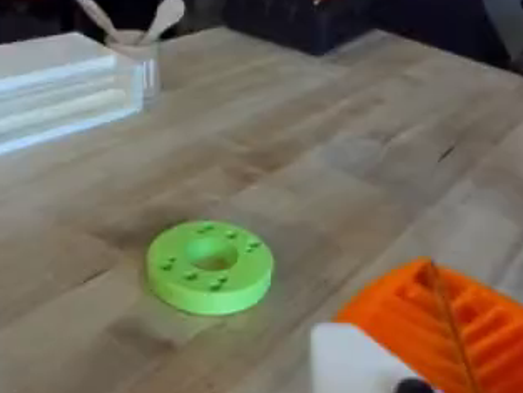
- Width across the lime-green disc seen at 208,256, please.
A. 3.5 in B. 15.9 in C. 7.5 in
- A
